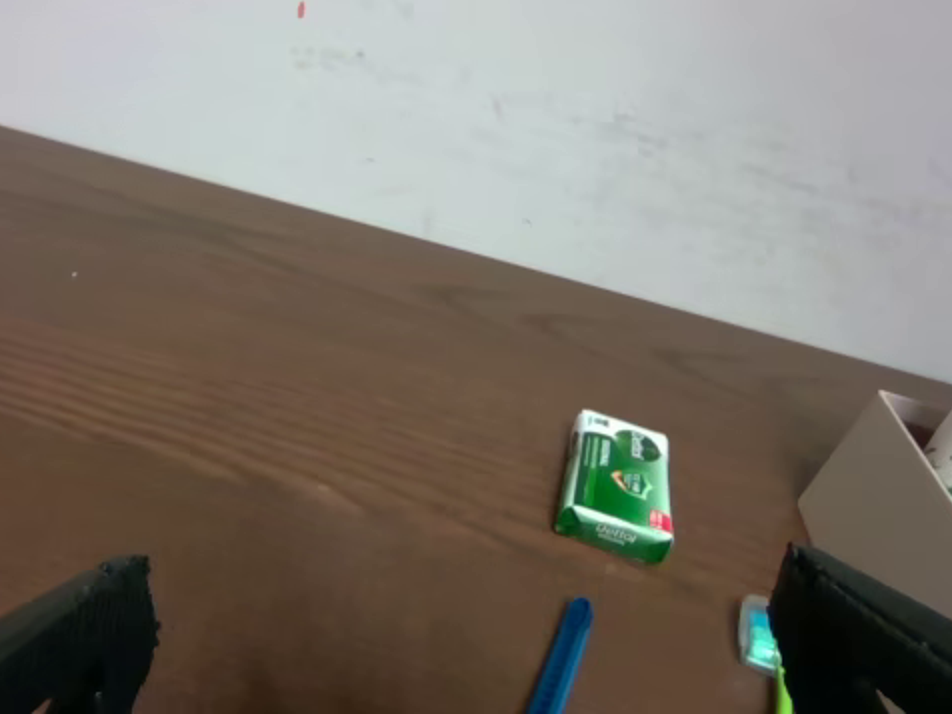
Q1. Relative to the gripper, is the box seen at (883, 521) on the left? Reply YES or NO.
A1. NO

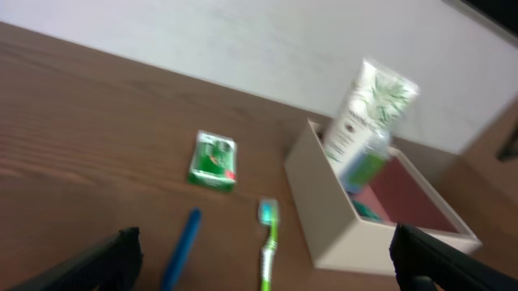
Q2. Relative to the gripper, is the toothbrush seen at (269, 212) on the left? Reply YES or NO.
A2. NO

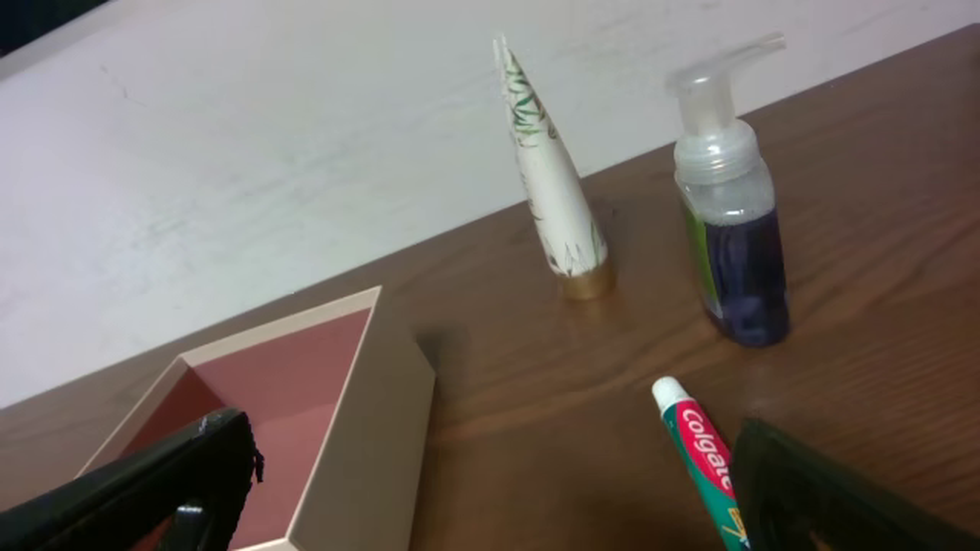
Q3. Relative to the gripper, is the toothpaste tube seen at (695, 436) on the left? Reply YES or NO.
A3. NO

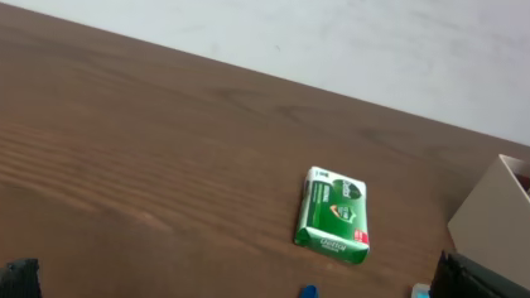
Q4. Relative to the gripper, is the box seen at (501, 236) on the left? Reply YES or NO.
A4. NO

